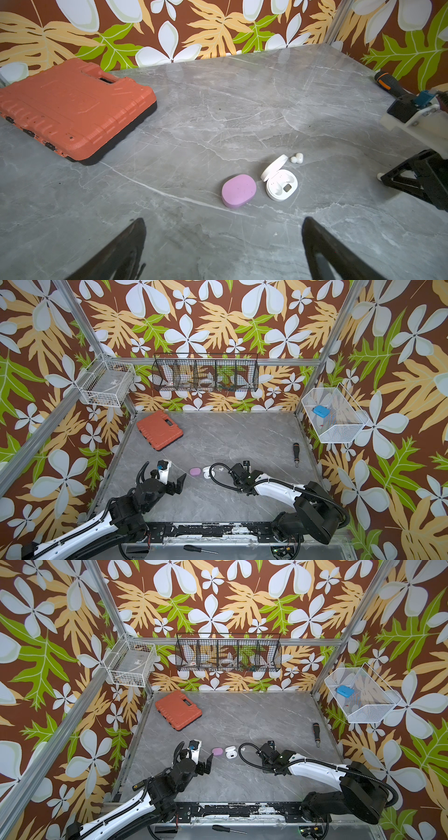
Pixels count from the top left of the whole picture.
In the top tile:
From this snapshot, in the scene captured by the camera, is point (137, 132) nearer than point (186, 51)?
Yes

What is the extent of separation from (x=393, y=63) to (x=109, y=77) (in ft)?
3.037

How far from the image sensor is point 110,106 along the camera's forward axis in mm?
308

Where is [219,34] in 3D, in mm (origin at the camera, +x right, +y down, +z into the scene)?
(-12, -349, 565)

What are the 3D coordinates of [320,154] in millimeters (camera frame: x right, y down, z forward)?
(207, 34, 334)

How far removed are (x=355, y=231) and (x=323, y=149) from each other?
0.148 meters

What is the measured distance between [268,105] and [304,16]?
47.7 centimetres

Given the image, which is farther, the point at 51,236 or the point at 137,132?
the point at 137,132

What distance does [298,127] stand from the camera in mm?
381

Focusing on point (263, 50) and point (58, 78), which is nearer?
point (58, 78)

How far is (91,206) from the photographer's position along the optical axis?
251mm

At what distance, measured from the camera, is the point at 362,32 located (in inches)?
24.74

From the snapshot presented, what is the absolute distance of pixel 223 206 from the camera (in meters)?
0.260

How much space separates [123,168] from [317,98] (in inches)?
20.15

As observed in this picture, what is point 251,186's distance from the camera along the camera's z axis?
25.8 centimetres

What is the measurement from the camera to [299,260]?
0.726 feet

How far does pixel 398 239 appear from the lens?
9.63 inches
